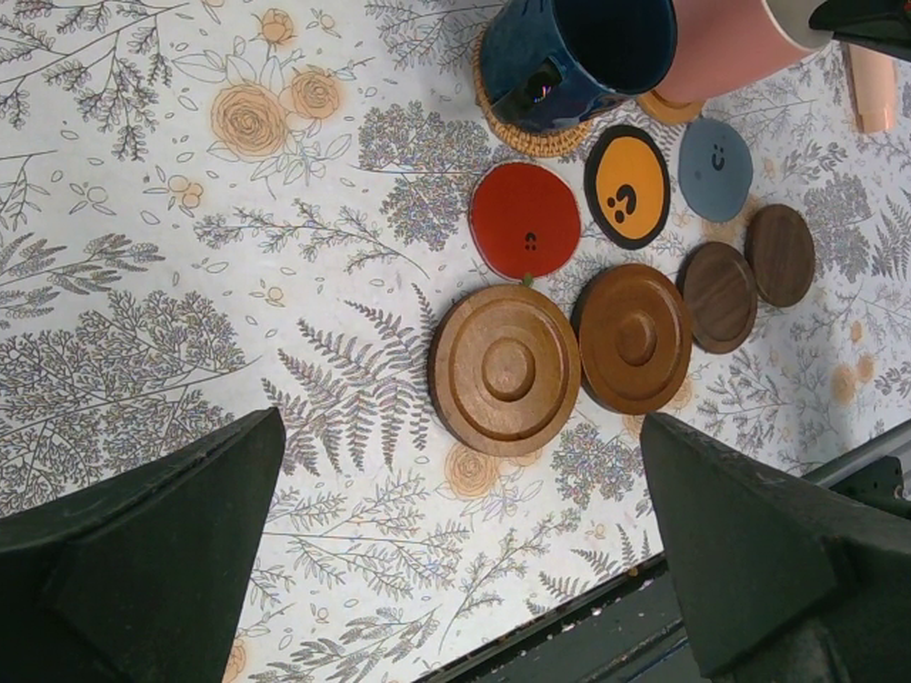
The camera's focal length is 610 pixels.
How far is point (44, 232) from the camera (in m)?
0.281
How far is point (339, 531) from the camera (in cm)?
34.5
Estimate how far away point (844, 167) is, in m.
0.587
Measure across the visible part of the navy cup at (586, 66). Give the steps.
Real span ≈ 11.3 cm
Edges: (480, 66), (669, 66)
Apparent span = 669 − 480 = 189 px
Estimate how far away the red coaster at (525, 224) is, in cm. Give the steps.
Real span ≈ 7.4 cm
Edges: (525, 164), (525, 275)
Apparent span = 275 − 164 = 111 px
Distance = focal length × real span ÷ apparent span = 610 × 7.4 ÷ 111 = 40.7 cm
